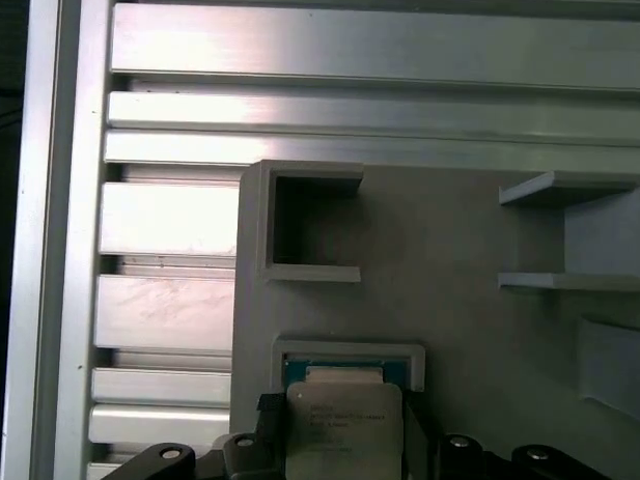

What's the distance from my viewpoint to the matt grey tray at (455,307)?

16.7cm.

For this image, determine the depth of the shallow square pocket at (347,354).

15.3cm.

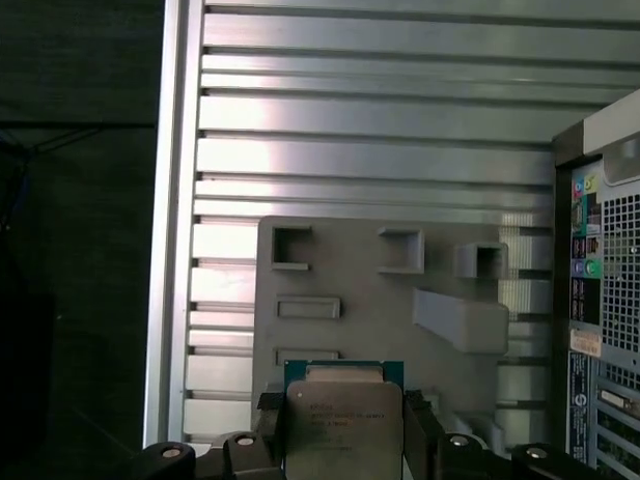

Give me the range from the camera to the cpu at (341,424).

14.8cm.

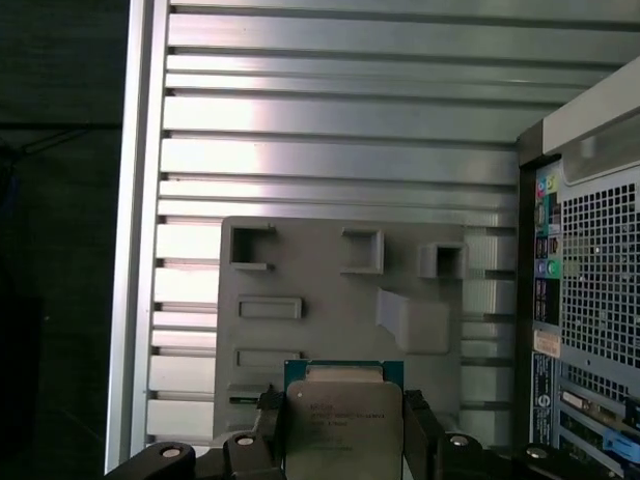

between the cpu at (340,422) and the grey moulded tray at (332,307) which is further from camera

The grey moulded tray.

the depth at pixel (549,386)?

35.2cm.

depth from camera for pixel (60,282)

121.2cm.

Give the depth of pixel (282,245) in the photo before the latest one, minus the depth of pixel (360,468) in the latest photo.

22.3cm.

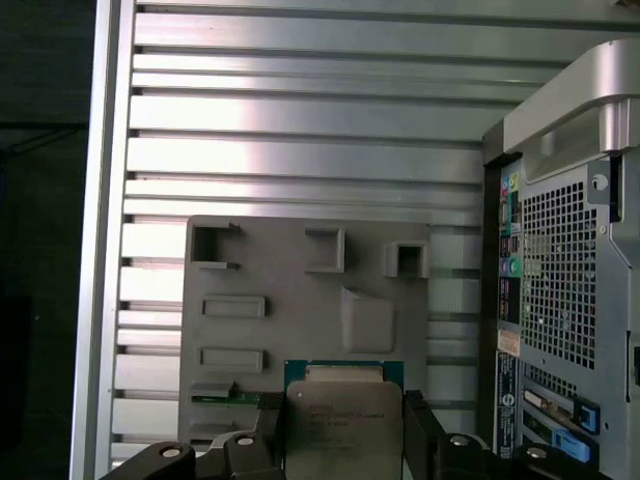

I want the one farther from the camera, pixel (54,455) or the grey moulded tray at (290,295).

Pixel (54,455).

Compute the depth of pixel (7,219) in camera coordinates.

122.6cm.

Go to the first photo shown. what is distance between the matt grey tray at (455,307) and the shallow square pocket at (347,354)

5.0cm.

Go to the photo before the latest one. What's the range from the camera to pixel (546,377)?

35.2cm.

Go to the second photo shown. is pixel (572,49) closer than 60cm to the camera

Yes.

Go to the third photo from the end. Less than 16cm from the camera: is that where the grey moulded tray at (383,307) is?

No.

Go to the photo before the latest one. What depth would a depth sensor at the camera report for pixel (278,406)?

13.8cm.

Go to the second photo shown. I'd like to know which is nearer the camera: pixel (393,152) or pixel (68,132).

Pixel (393,152).

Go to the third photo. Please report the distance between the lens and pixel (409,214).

37.9cm.

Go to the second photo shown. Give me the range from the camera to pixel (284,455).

14.8cm.

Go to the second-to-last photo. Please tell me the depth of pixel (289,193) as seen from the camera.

38.1cm.

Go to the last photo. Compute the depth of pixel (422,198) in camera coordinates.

38.0cm.

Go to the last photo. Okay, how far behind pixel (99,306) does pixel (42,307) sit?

83.1cm.

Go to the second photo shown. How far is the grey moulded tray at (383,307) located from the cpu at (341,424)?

22.5cm.

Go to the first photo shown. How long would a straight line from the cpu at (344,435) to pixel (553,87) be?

17.0cm.

